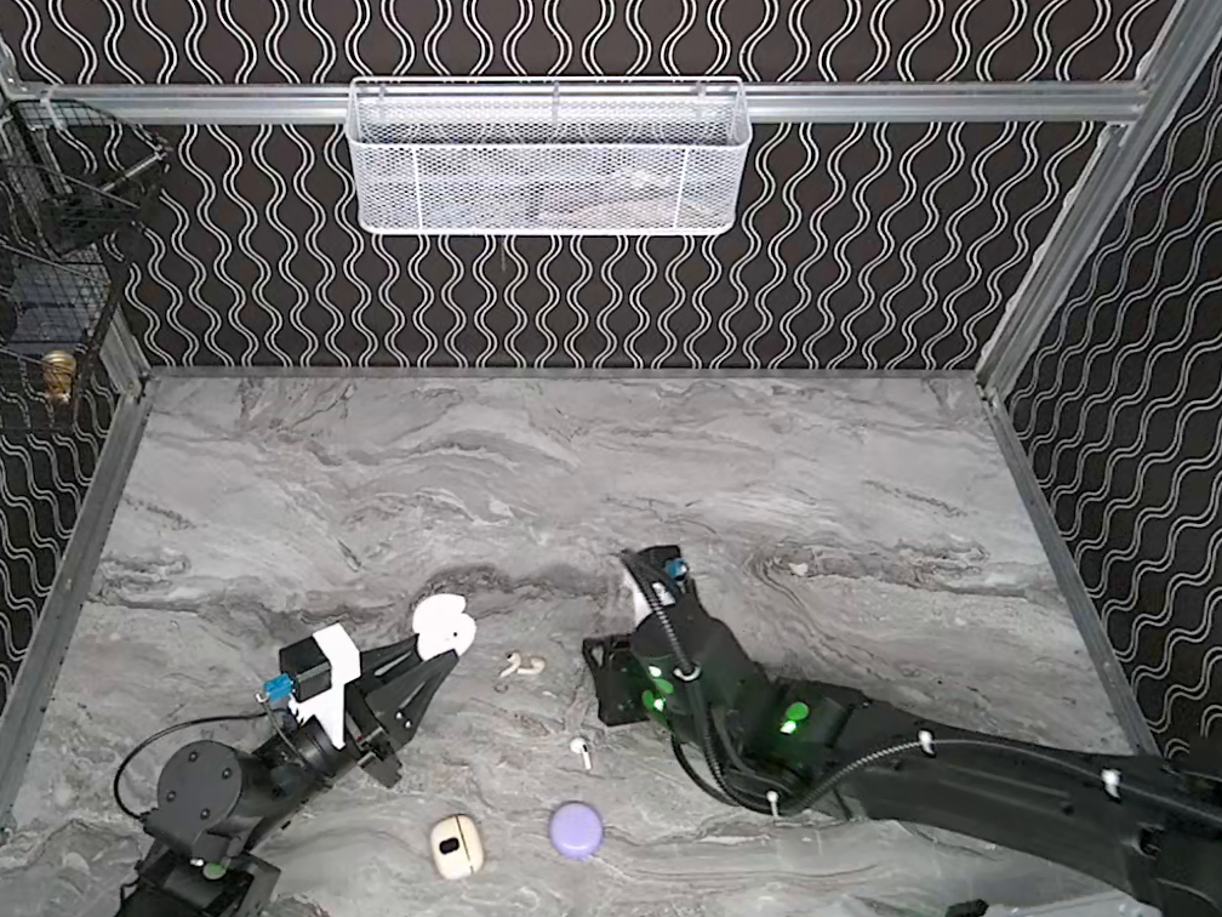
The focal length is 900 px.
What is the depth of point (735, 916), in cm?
80.9
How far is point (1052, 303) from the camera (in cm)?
113.5
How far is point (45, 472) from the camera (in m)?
1.069
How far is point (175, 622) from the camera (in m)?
0.994
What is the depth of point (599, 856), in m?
0.842
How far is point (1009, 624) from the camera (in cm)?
99.7
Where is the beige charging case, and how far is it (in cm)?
(460, 832), 83.1 cm
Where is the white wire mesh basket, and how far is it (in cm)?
(520, 157), 103.9 cm
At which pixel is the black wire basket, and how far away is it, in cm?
(4, 280), 95.6 cm
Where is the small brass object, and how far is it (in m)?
(58, 364), 0.831 m
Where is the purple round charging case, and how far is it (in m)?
(576, 829), 0.840 m
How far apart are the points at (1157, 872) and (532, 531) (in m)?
0.715
